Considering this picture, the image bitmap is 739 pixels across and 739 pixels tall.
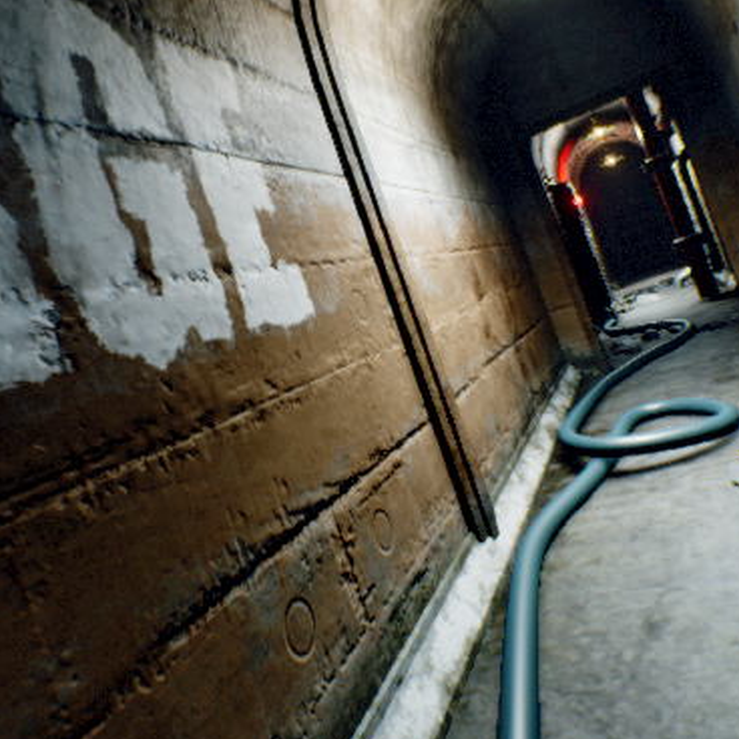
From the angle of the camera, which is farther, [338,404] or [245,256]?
[338,404]

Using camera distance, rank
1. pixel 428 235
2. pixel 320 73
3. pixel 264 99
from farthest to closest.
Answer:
1. pixel 428 235
2. pixel 320 73
3. pixel 264 99

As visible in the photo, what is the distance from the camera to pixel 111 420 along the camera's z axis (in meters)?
1.13

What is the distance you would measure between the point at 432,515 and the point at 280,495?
0.89 m

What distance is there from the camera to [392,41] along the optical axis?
346 centimetres

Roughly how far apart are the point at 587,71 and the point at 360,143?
3.63 meters

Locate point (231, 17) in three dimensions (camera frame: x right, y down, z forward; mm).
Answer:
(-445, -1143, 1937)

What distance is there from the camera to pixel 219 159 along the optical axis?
5.46 ft

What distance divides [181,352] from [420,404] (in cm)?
128

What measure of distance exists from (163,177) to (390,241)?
122cm

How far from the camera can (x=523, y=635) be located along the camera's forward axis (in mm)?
1901

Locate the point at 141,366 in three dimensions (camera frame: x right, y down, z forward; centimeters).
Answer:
(-45, -1, 122)

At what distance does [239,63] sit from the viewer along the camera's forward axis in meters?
1.91

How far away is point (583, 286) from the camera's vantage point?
871 cm

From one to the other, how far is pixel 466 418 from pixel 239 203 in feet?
5.18

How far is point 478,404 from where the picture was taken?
313cm

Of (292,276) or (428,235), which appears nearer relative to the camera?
(292,276)

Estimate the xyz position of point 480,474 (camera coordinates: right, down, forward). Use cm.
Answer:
(44, 41, 273)

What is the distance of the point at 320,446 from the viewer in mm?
1740

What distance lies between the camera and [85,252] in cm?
116

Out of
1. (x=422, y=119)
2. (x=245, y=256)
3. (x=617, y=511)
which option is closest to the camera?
(x=245, y=256)

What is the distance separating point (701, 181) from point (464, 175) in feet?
6.67

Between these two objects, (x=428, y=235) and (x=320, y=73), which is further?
(x=428, y=235)
